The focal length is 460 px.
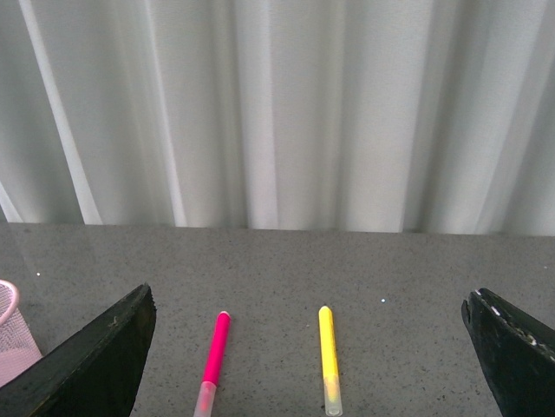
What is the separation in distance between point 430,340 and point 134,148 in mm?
528

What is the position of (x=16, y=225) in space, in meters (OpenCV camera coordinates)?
(-0.424, 0.036, 0.711)

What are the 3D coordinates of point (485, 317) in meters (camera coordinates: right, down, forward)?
(0.042, 0.029, 0.089)

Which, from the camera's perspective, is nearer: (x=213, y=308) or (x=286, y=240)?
(x=213, y=308)

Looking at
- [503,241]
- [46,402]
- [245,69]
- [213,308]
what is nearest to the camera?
[46,402]

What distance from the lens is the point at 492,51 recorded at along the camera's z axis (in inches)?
21.28

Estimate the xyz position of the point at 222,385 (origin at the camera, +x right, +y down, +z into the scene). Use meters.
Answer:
(-0.048, 0.203, 0.383)

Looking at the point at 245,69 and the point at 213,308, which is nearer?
the point at 213,308

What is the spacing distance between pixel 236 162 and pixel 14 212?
0.388m

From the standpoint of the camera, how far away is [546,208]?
663 mm

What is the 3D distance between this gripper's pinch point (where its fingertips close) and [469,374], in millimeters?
377

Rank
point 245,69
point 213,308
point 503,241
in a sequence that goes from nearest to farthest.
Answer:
point 213,308, point 245,69, point 503,241

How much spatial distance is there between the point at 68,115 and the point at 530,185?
2.205 feet

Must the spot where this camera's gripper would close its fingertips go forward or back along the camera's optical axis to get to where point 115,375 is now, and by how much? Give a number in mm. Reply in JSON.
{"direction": "back", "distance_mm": 22}

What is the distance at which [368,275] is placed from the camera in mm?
561

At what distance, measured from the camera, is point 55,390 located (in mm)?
62

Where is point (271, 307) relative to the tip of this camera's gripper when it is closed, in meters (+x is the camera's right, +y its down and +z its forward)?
(-0.013, 0.120, 0.397)

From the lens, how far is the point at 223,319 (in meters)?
0.464

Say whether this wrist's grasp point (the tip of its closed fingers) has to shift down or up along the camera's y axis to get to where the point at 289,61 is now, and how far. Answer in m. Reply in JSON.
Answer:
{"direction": "up", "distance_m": 0.261}

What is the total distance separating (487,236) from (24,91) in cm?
72.9

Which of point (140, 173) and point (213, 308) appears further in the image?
point (140, 173)

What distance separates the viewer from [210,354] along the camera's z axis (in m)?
0.413

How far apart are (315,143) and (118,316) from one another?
22.64 inches

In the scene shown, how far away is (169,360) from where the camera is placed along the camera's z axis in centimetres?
41.6

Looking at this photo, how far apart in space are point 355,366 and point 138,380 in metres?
0.361

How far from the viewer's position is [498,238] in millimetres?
655

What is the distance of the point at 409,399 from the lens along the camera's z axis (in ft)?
1.203
